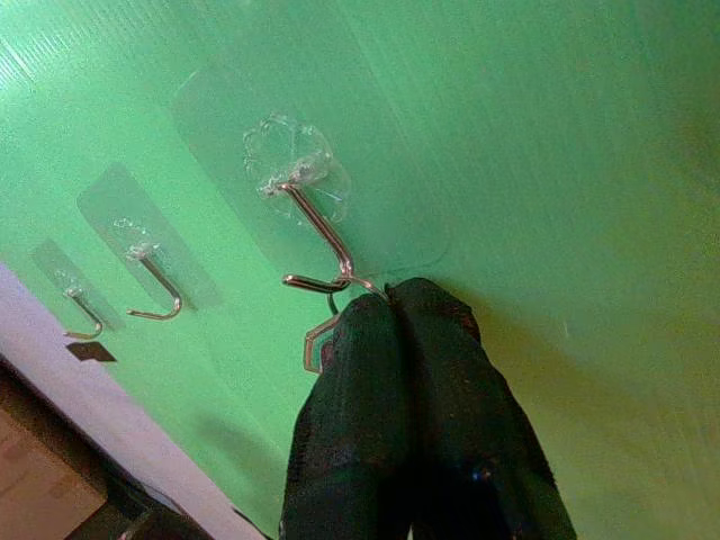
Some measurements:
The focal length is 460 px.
the spot at pixel <347, 215> camera distance ... 9.4 cm
the spot at pixel <435, 267> z distance from camera ... 9.0 cm
range to the spot at pixel <137, 405> ... 32.7 cm
deeper object, the spot at pixel <289, 178> vs the spot at pixel <412, 52> ... the spot at pixel <289, 178>
the spot at pixel <536, 170> camera distance ... 6.7 cm
camera depth of the spot at pixel <321, 330> ... 11.6 cm
